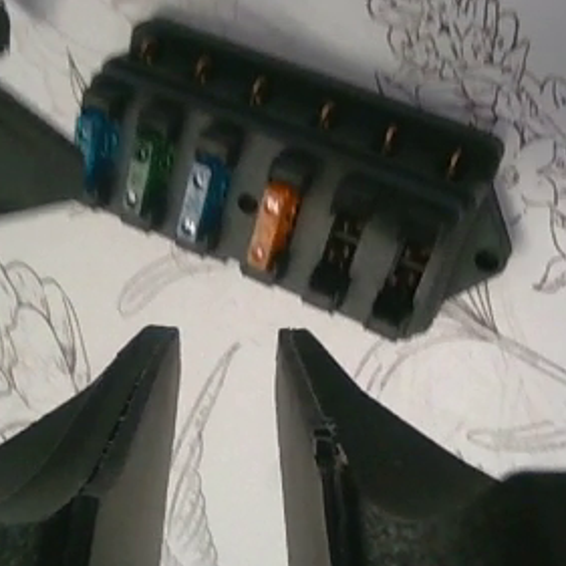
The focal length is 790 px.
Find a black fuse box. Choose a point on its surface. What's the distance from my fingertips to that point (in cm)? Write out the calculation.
Where the fingertips would meet: pixel (207, 347), depth ≈ 14.9 cm
Black fuse box: pixel (345, 196), depth ≈ 16.8 cm
Ahead = object depth - fingertip depth = 16.8 - 14.9 = 1.9 cm
Right of the fingertips ≈ 2.8 cm
Down from the fingertips ≈ -2.9 cm
Total distance = √(ahead² + right² + down²) = √(1.9² + 2.8² + (-2.9)²) = 4.5 cm
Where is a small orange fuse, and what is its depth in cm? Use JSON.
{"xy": [278, 206], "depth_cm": 16.9}
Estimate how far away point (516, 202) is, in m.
0.182
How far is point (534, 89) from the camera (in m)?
0.171
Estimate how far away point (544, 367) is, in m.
0.194
